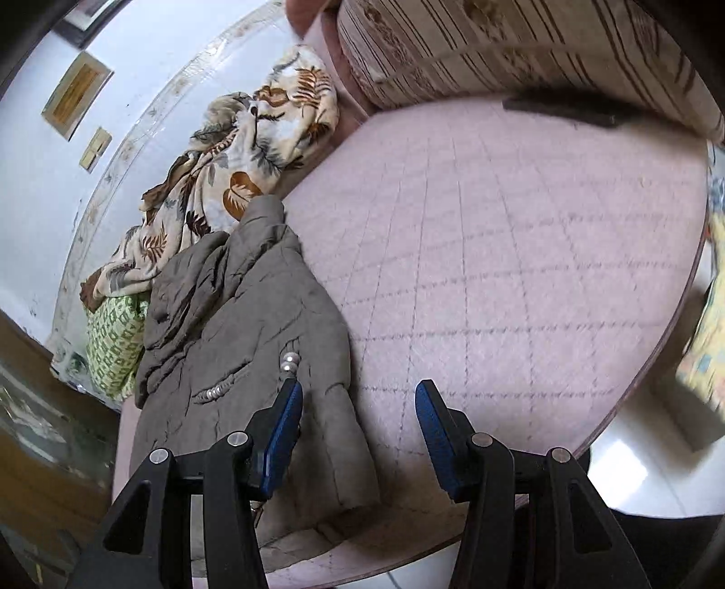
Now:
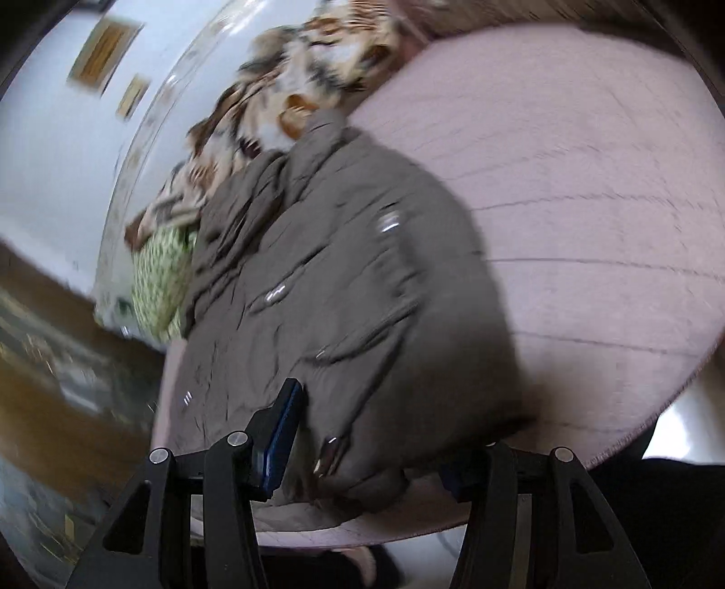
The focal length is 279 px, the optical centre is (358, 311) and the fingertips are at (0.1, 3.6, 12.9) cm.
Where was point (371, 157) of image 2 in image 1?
[288, 273]
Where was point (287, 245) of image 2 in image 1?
[222, 345]
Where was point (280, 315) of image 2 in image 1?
[218, 412]
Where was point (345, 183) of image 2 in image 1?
[266, 298]
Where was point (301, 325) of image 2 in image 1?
[232, 426]
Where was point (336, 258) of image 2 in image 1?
[254, 380]
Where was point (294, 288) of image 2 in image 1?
[227, 393]
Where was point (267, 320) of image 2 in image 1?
[209, 413]
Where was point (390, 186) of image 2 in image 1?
[296, 317]
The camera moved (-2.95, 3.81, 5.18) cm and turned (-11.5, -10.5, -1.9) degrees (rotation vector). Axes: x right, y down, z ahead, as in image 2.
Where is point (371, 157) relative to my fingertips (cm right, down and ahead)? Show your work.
Match in image 1: (288, 273)
Lens distortion: too large to triangulate
Estimated depth ≈ 20.9 cm
Right of the camera ≈ 1.1 cm
Down from the camera ≈ -13.0 cm
Offset = (right, down, depth) - fingertips = (1.1, -13.0, 20.9) - (0.1, 3.6, 12.9) = (1.0, -16.6, 8.0) cm
Between the fingers? no
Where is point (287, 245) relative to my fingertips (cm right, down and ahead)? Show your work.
Match in image 1: (222, 345)
Lens distortion: too large to triangulate
Estimated depth ≈ 25.5 cm
Right of the camera ≈ -6.7 cm
Down from the camera ≈ -6.3 cm
Offset = (right, down, depth) - fingertips = (-6.7, -6.3, 25.5) - (0.1, 3.6, 12.9) = (-6.8, -9.9, 12.6) cm
Between the fingers? no
